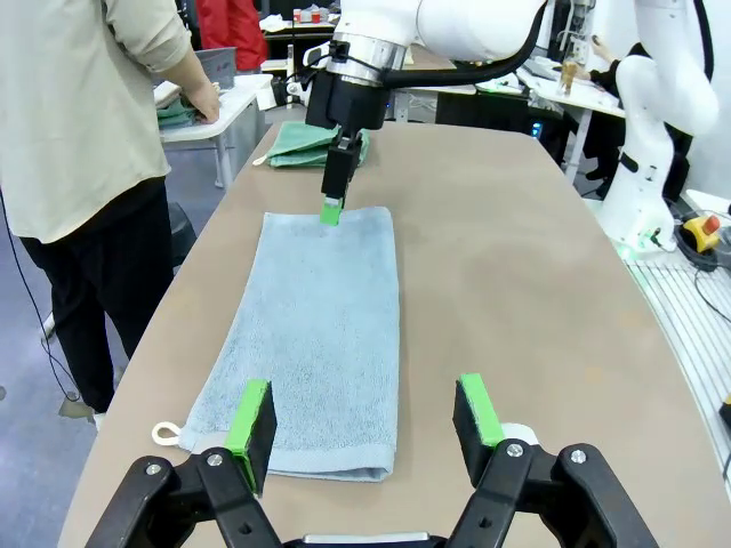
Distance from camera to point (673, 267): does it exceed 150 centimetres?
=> No
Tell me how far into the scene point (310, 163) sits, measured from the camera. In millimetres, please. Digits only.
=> 693
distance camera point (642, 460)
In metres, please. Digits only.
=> 0.291
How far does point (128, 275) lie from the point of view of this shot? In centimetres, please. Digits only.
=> 67.3
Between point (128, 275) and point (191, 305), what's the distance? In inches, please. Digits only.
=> 13.3
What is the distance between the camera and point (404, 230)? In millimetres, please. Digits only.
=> 552
